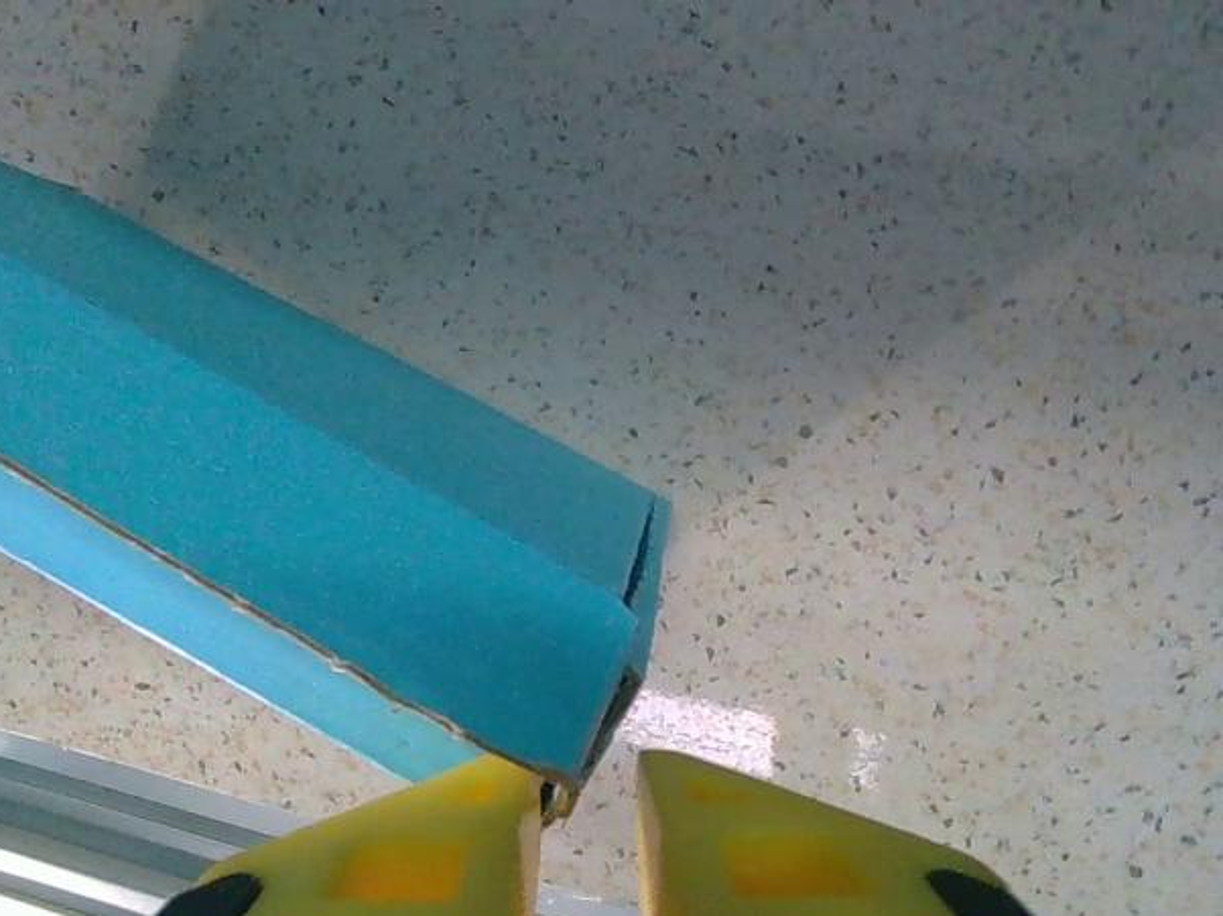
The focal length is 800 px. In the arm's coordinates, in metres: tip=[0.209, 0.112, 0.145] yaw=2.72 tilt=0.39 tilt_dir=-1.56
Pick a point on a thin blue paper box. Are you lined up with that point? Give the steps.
Thin blue paper box: at (407, 569)
Spot straight below the gripper: (668, 568)
Error right in the image ≈ -0.021 m
Error up in the image ≈ 0.027 m
Image right, in the arm's axes = (cos(yaw), sin(yaw)) = (cos(2.72), sin(2.72)) = (-0.912, 0.409)
Image up, in the arm's axes = (-sin(yaw), cos(yaw)) = (-0.409, -0.912)
Move = error right * image right + error up * image up = -0.021 * (-0.912, 0.409) + 0.027 * (-0.409, -0.912) = (0.008, -0.033) m
New position = tip + move = (0.209, 0.112) + (0.008, -0.033) = (0.217, 0.079) m
Distance to move = sqrt(0.008^2 + (-0.033)^2) = 0.034 m
Lined up (within 0.02 m)? 0.034 >= 0.02, so no
